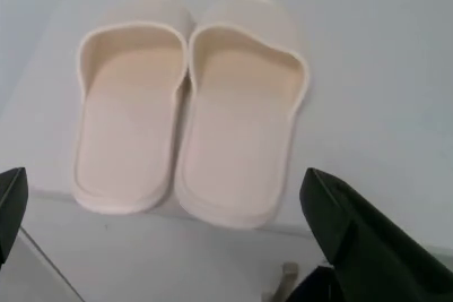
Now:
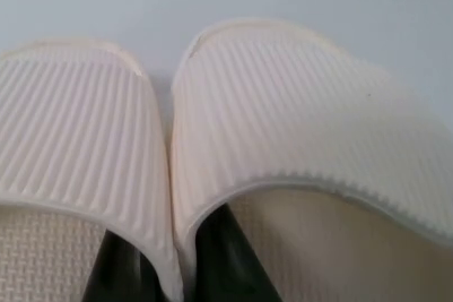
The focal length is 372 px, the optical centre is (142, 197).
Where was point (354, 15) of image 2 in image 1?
[309, 16]
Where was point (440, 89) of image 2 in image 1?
[372, 56]
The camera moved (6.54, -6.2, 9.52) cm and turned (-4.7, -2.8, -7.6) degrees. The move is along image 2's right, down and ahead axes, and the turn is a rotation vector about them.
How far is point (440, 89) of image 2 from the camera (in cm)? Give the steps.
Same point in image 1: (372, 56)
Lens distortion: small
Without the rotation = (372, 56) rotated by (4.7, 2.8, 7.6) degrees = (426, 50)
Parallax in y = 50 - 89 = -39 px
Pixels from centre = 50 - 197 = -147 px
Depth = (focal length · move down - pixels from centre · move ahead) / parallax = (372 · (-6.2) - (-147) · 9.52) / (-39) = (-2306.4 - (-1399.44)) / (-39) = -906.96 / (-39) = 23.3 cm
